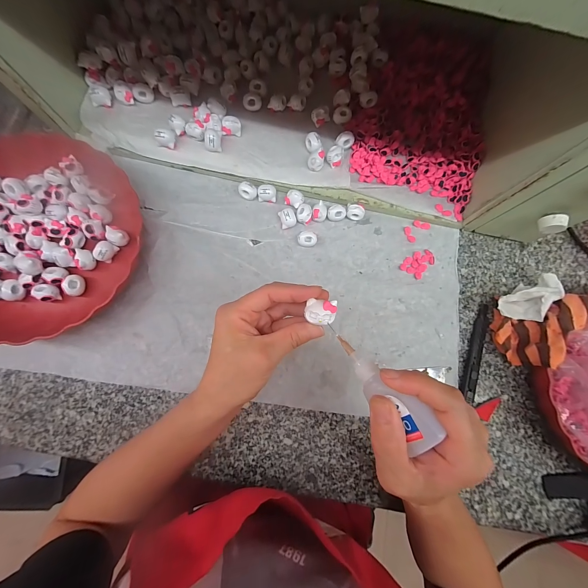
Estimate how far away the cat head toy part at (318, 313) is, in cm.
20.9
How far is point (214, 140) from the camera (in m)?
0.33
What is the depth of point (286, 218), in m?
0.34
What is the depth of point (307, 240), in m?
0.34
